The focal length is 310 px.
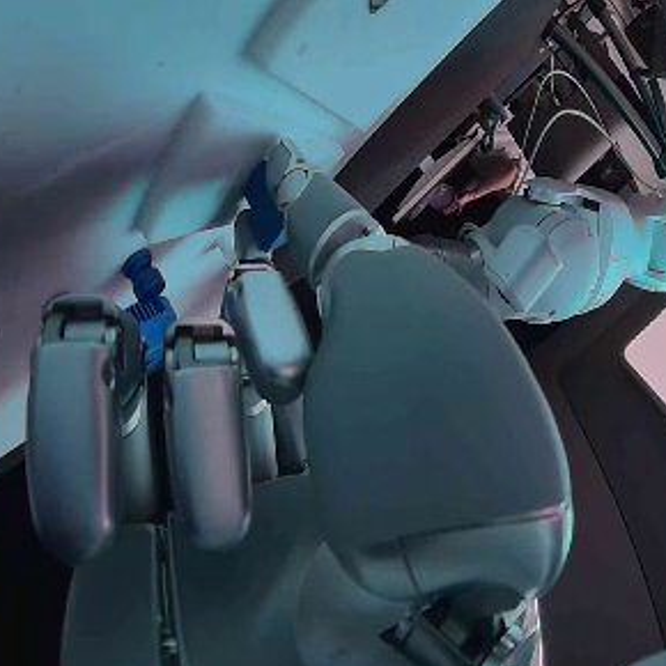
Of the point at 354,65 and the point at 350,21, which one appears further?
the point at 354,65

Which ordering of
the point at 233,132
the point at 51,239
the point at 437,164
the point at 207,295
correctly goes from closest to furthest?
the point at 51,239 < the point at 233,132 < the point at 207,295 < the point at 437,164

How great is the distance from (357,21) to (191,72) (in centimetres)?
5.7

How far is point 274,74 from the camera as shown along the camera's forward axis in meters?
0.089

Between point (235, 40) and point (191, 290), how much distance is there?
0.151 metres

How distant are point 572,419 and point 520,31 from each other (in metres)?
2.282

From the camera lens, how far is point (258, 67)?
0.268ft

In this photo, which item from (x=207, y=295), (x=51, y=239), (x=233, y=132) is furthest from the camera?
(x=207, y=295)

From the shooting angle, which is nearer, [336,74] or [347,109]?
[336,74]

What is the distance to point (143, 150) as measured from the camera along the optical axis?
0.074m

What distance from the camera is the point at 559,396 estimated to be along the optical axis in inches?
81.15

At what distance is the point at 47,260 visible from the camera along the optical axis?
71 mm

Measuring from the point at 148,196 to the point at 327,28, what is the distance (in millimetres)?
75

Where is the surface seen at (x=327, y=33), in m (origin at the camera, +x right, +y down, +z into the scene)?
(-0.001, -0.075, 0.079)

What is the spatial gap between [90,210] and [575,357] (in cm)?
295.3

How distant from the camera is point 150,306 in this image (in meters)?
0.115

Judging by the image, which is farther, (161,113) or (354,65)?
(354,65)

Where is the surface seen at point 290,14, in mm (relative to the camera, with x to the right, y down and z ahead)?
(-12, -71, 67)

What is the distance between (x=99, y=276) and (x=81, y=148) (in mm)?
58

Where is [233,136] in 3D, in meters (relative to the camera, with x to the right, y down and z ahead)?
(-0.034, -0.053, 0.093)

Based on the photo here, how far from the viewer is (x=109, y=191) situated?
0.244 ft

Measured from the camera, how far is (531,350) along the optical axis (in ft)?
8.812

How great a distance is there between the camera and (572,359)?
7.060 ft
